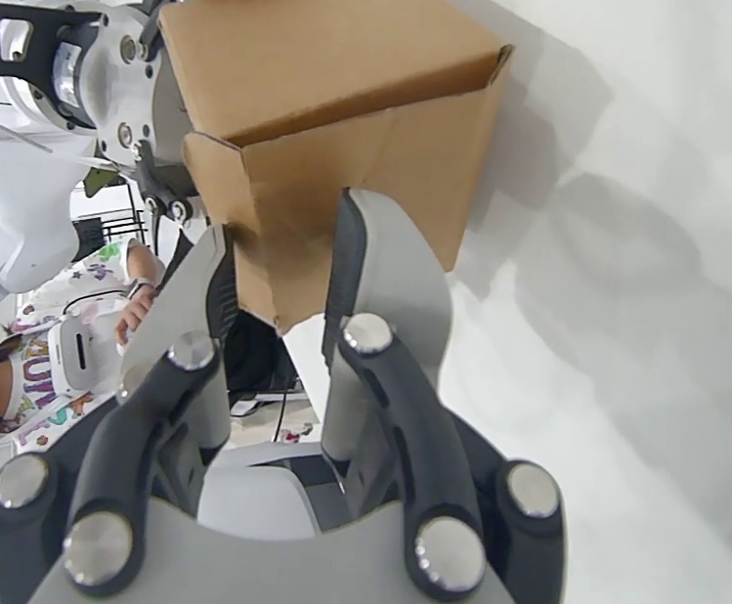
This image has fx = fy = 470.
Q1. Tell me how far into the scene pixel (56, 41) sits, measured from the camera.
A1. 18.7cm

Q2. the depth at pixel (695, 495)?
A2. 13.8cm

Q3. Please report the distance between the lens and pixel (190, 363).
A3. 8.2cm

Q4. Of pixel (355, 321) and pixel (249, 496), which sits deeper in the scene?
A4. pixel (249, 496)

